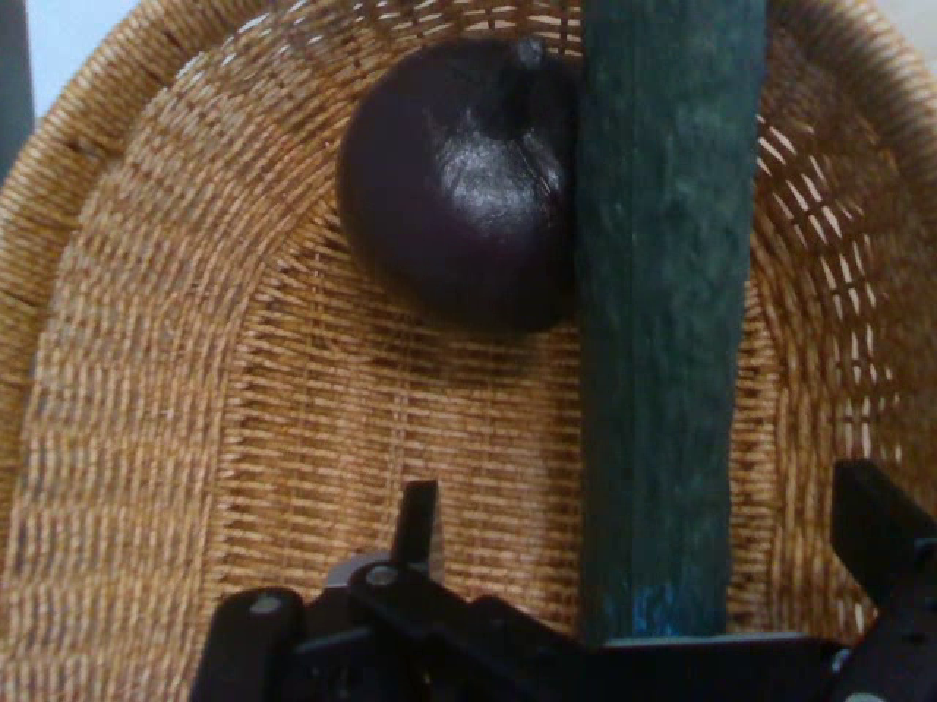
What's the depth to the long dark green cucumber near <658, 293>?
A. 18.6 centimeters B. 37.8 centimeters C. 9.1 centimeters
A
What's the depth to the dark purple round fruit near <461, 176>?
A. 20.6 centimeters B. 34.6 centimeters C. 57.9 centimeters D. 12.3 centimeters
A
What's the depth to the basket near <176, 438>?
A. 26.8 centimeters B. 12.8 centimeters C. 2.9 centimeters D. 6.1 centimeters
A
To grasp the dark purple round fruit near <461, 176>, what opening width is needed?
A. 6.0 centimeters B. 1.8 centimeters C. 3.3 centimeters
A
